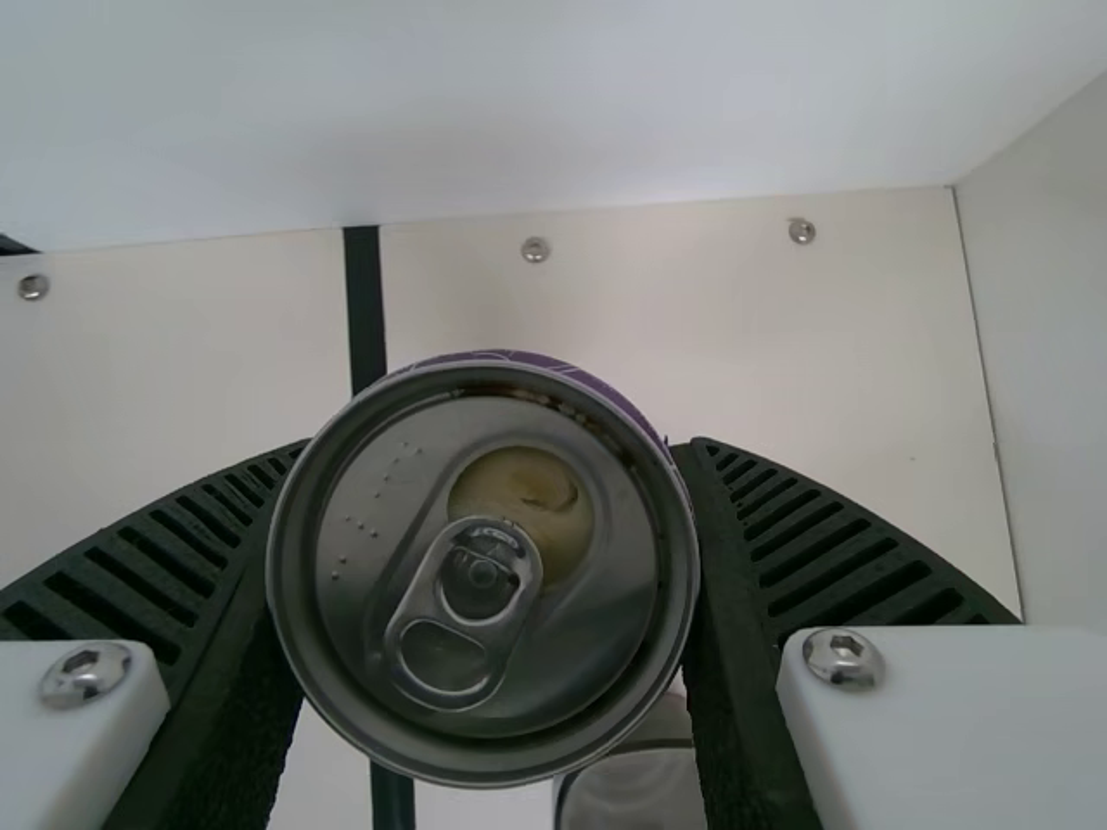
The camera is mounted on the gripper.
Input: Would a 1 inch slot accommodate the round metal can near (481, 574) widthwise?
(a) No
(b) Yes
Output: (a) No
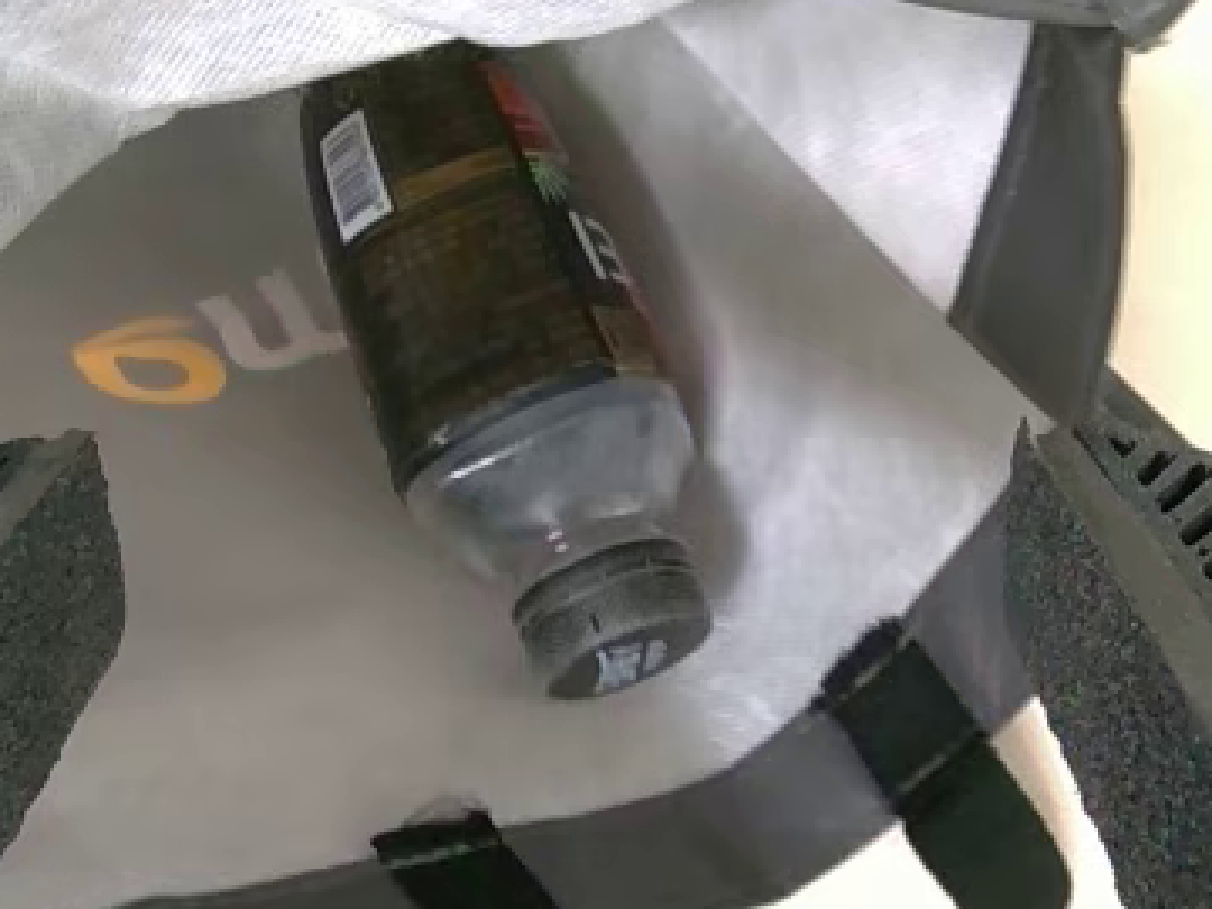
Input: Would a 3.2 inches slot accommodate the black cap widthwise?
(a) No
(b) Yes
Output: (b) Yes
